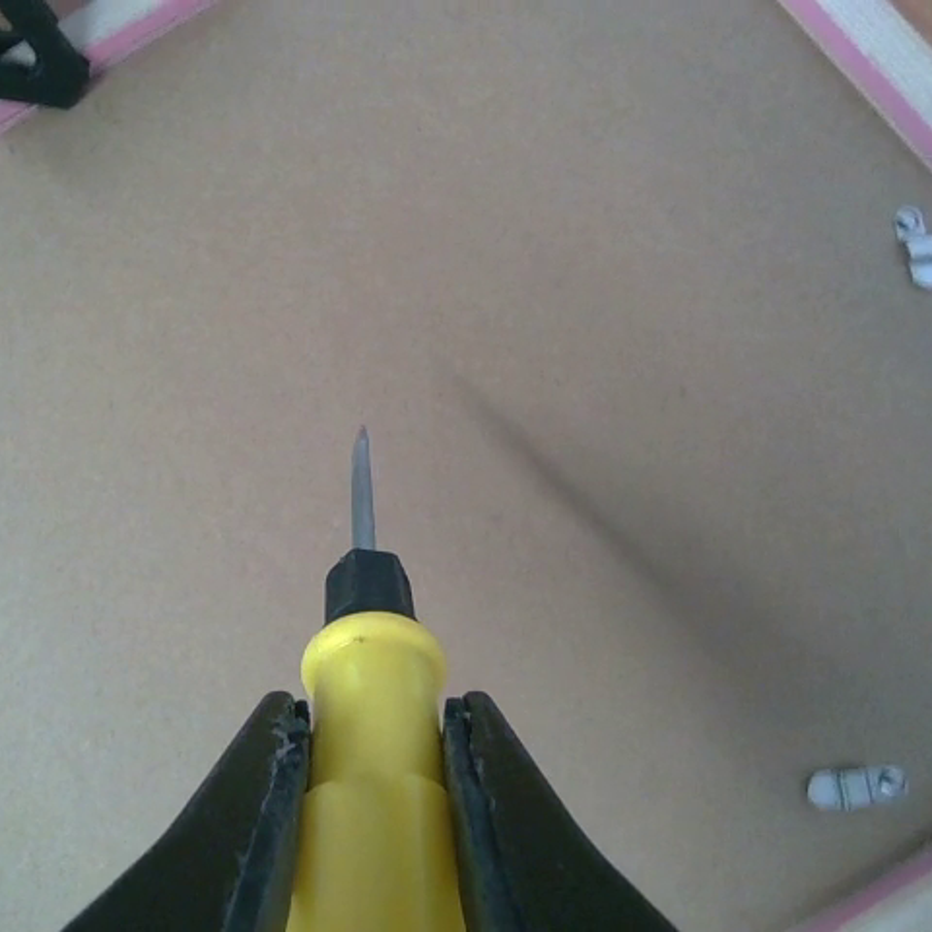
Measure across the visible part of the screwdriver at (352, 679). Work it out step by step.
Actual span ≈ 1.8 cm
Endpoints: (303, 679), (443, 679)
Span in pixels = 443 - 303 = 140 px
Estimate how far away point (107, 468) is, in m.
0.225
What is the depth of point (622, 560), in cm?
20.5
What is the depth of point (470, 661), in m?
0.204
